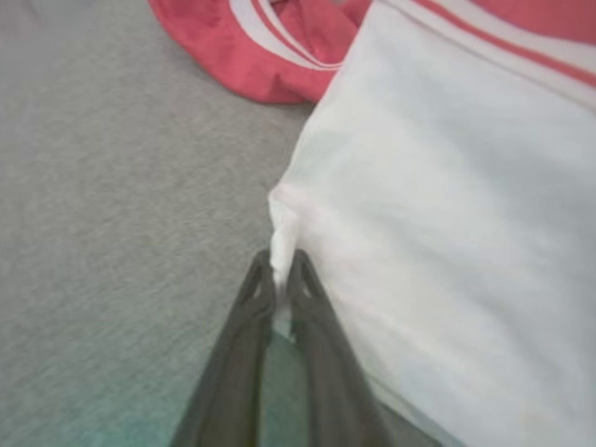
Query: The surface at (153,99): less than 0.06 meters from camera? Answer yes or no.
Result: no
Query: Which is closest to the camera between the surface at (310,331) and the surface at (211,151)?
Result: the surface at (310,331)
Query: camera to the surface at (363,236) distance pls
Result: 0.099 meters
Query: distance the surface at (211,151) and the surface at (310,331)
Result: 0.083 meters
